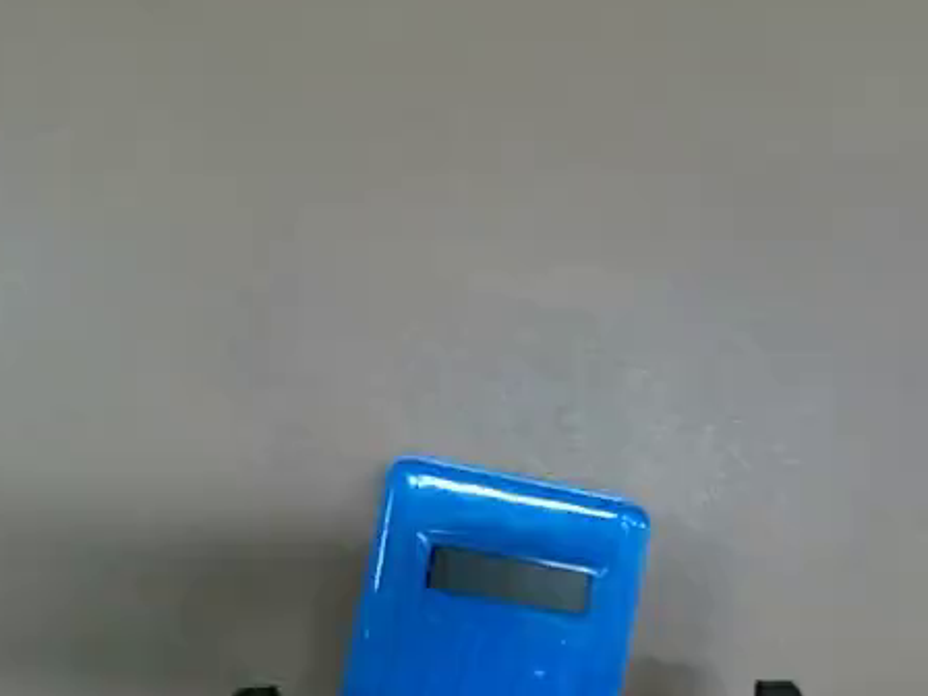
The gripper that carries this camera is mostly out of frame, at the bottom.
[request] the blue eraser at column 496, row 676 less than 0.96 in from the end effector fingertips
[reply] yes
